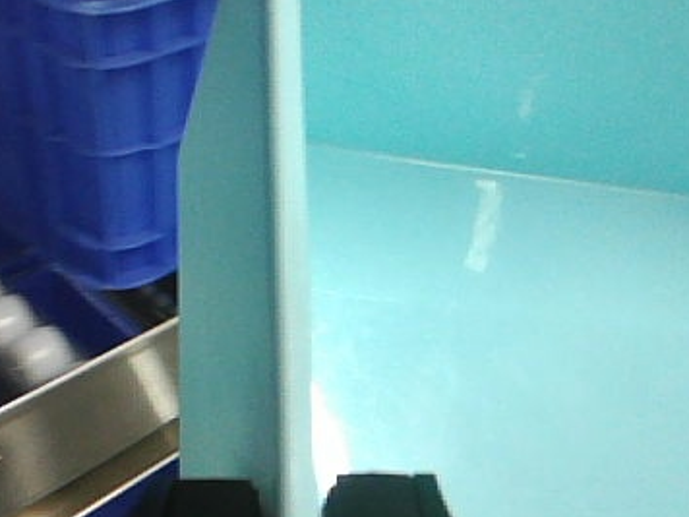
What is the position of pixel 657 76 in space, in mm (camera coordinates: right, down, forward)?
(75, -44, 239)

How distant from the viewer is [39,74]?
0.469 metres

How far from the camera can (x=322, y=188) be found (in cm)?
22.6

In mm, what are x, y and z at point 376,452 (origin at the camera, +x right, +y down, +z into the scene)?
(6, 38, 187)

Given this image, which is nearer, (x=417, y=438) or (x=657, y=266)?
(x=417, y=438)

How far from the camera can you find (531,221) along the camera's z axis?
9.54 inches

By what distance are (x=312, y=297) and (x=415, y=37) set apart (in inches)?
2.39

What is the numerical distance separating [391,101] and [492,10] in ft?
0.096

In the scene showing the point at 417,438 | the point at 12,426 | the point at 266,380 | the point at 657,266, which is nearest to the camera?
the point at 266,380

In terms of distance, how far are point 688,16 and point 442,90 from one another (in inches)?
2.45

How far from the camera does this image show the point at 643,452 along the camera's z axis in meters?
0.217

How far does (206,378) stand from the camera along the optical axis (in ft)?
0.579

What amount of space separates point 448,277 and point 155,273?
34.4 centimetres

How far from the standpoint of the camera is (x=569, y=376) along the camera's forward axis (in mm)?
219

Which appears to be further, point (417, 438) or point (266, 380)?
point (417, 438)

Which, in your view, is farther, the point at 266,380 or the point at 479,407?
the point at 479,407

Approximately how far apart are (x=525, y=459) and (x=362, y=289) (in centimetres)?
4.9

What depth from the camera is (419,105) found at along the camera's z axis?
0.224 metres

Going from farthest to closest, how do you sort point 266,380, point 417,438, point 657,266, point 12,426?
point 12,426, point 657,266, point 417,438, point 266,380

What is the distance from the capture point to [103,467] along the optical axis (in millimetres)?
495

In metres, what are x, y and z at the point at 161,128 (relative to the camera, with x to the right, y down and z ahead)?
(-0.094, -0.067, 0.487)

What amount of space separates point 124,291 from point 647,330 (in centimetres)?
36.7

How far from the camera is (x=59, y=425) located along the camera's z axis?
46.2cm
